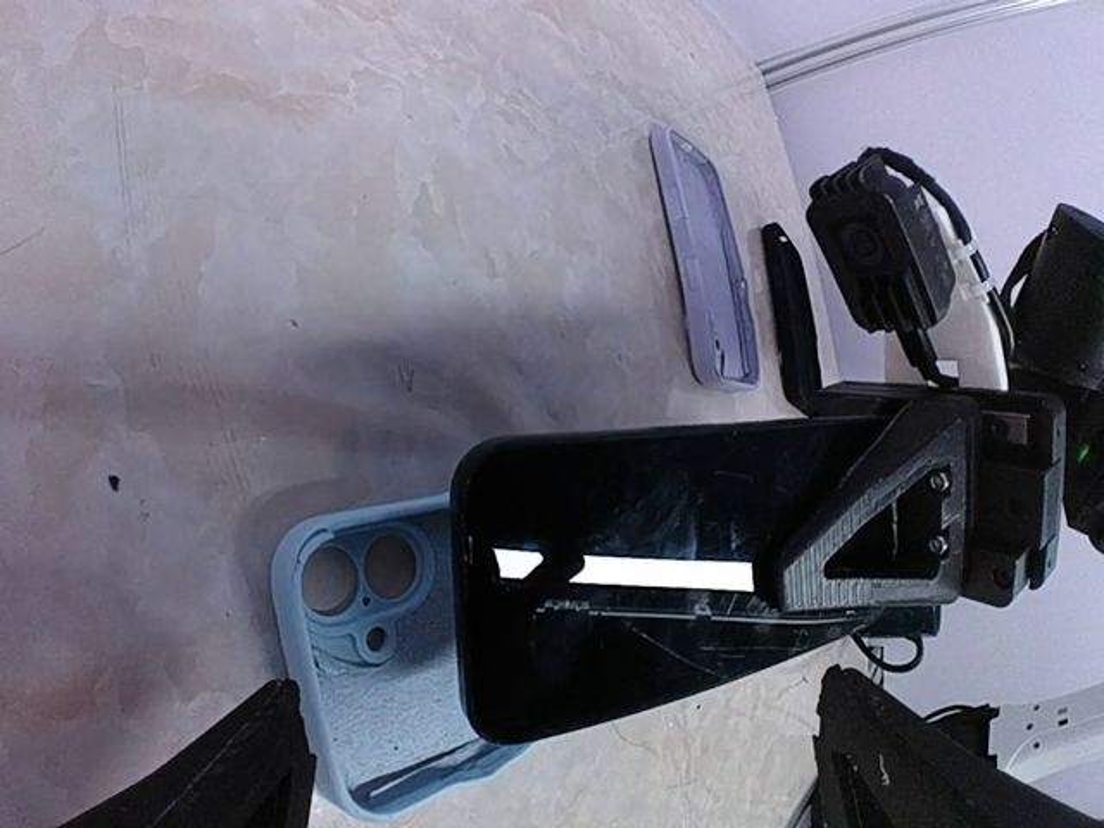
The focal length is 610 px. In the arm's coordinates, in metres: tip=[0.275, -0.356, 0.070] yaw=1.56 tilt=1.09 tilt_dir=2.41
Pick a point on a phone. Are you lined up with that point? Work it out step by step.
Phone: pixel (639, 570)
Spot straight below the gripper: (360, 676)
Error right in the image ≈ 0.037 m
Error up in the image ≈ 0.026 m
Image right, in the arm's axes = (cos(yaw), sin(yaw)) = (cos(1.56), sin(1.56)) = (0.011, 1.000)
Image up, in the arm's axes = (-sin(yaw), cos(yaw)) = (-1.000, 0.011)
Move = error right * image right + error up * image up = 0.037 * (0.011, 1.000) + 0.026 * (-1.000, 0.011) = (-0.026, 0.037) m
New position = tip + move = (0.275, -0.356) + (-0.026, 0.037) = (0.249, -0.319) m
Distance to move = sqrt((-0.026)^2 + 0.037^2) = 0.045 m
Lined up (within 0.02 m)? 0.045 >= 0.02, so no
